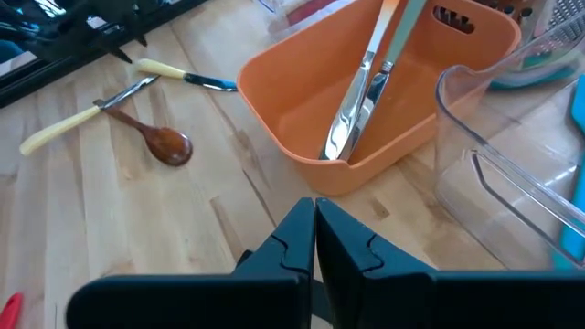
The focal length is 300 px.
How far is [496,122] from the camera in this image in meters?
0.268

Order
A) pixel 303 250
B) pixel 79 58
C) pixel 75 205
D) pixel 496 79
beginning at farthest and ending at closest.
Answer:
pixel 79 58, pixel 75 205, pixel 496 79, pixel 303 250

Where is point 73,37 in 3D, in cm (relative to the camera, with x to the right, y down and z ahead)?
(-26.2, -15.1, 35.5)

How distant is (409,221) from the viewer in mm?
238

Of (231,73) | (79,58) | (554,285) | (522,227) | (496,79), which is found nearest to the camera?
(554,285)

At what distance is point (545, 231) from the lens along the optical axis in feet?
0.688

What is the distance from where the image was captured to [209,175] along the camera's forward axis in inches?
12.41

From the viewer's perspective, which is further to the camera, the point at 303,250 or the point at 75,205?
the point at 75,205

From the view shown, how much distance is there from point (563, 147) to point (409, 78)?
5.72 inches

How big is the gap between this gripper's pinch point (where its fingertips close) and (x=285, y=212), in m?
0.163

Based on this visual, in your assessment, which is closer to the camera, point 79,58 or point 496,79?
point 496,79

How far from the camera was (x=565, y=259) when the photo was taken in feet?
0.639

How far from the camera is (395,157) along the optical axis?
0.251 m

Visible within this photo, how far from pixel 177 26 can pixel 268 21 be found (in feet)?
0.583

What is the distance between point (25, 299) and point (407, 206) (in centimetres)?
36.4

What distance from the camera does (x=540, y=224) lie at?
8.39 inches

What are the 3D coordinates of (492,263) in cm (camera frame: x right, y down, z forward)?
(14.1, 7.1, 20.8)

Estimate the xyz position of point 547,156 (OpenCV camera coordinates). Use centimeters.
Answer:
(20.8, -0.5, 24.0)

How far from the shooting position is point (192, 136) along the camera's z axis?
0.356 metres

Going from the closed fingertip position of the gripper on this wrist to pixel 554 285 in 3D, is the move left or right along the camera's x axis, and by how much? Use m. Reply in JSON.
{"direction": "right", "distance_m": 0.021}

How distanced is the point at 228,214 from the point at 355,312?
230 mm

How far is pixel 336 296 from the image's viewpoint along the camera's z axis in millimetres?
79

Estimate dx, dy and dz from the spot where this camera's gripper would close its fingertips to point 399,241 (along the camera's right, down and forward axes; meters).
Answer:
(0.073, 0.042, 0.122)

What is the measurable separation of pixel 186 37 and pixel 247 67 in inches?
11.20

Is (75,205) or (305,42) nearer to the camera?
(305,42)

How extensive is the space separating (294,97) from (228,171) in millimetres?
109

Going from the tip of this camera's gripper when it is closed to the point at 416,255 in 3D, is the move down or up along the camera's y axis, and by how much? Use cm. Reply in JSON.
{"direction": "down", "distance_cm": 5.1}
